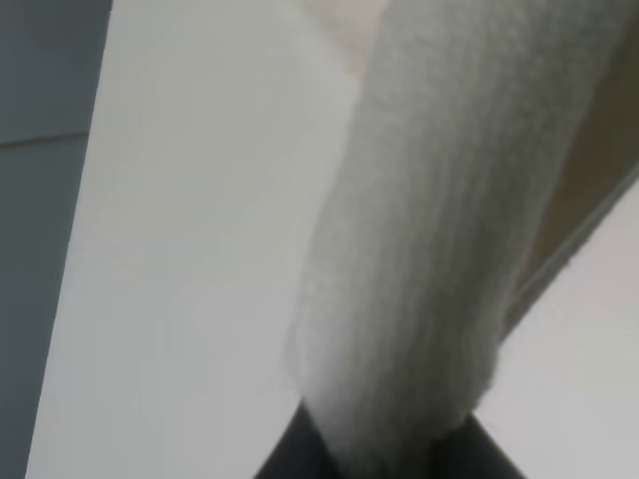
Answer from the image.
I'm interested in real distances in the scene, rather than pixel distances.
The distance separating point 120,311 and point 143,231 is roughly 60 mm.
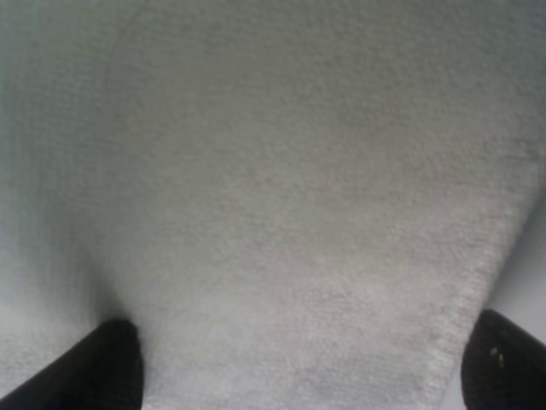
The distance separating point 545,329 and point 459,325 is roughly 22 mm.
